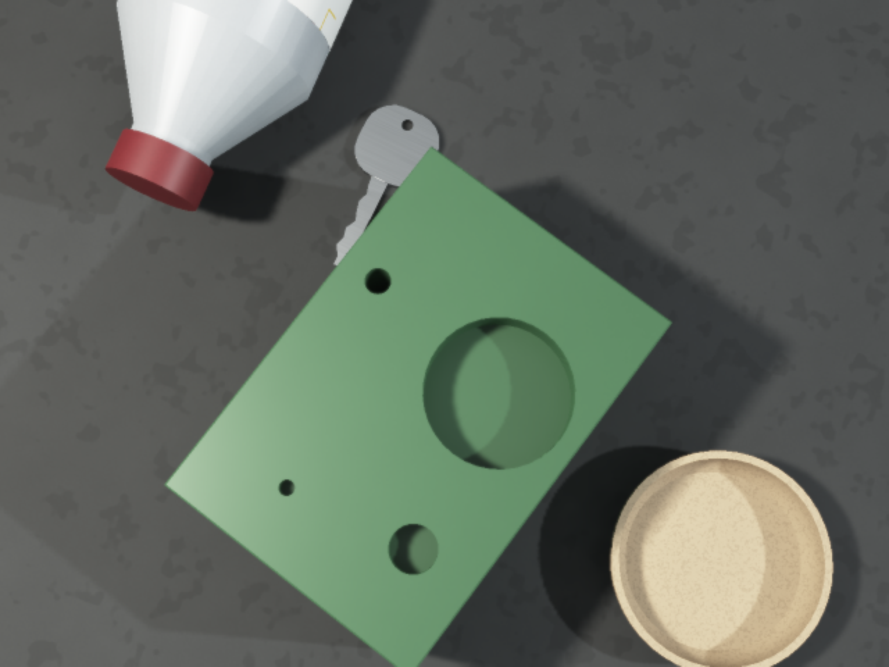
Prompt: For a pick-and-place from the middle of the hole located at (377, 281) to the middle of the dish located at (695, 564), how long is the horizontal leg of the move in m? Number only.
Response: 0.13

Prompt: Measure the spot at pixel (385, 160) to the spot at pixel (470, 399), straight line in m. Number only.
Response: 0.10

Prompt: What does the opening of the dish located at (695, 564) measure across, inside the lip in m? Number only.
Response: 0.06

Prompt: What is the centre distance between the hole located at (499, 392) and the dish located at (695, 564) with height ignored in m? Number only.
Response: 0.08

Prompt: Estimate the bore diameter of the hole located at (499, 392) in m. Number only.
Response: 0.04

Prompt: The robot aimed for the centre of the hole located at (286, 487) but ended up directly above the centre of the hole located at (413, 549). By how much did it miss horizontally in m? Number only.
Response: 0.04

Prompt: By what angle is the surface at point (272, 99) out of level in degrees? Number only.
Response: 77

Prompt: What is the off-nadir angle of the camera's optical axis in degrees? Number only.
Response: 9

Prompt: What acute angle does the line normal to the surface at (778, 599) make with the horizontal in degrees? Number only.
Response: 90

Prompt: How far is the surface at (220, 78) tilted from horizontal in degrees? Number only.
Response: 43

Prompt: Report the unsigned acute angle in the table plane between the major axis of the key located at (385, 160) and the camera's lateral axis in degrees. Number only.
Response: 64

